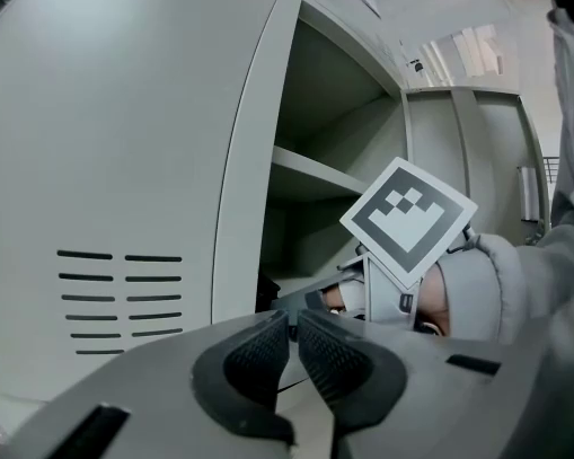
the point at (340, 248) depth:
38.1 centimeters.
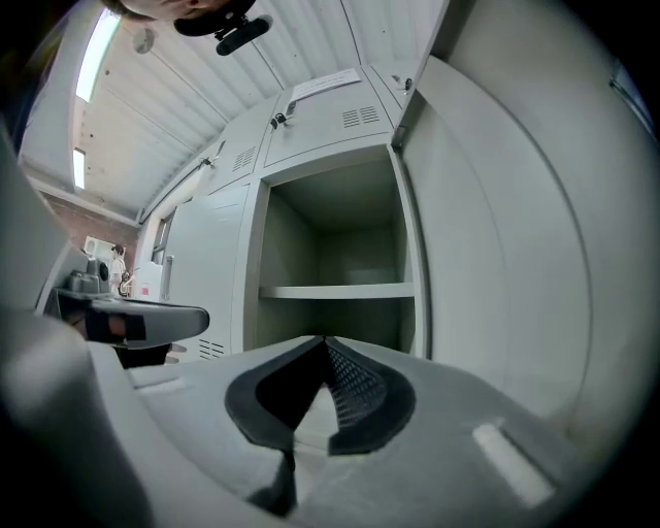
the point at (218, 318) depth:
23.4 centimeters.
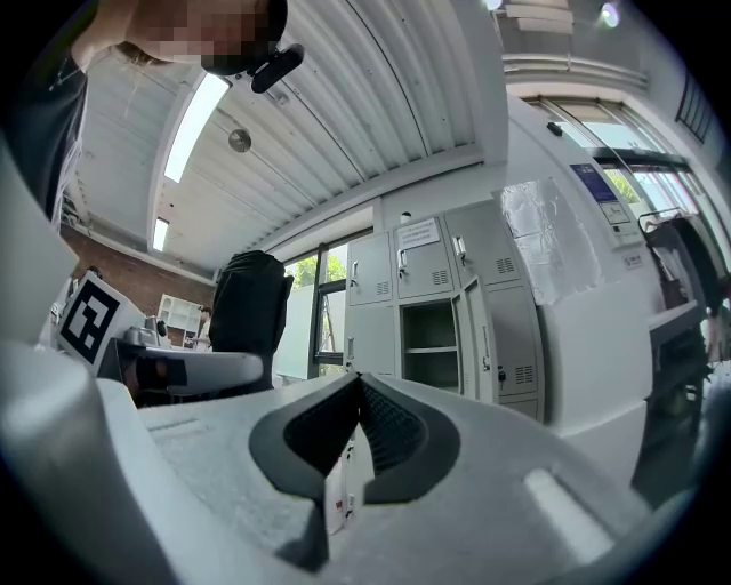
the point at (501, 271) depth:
61.3 centimeters.
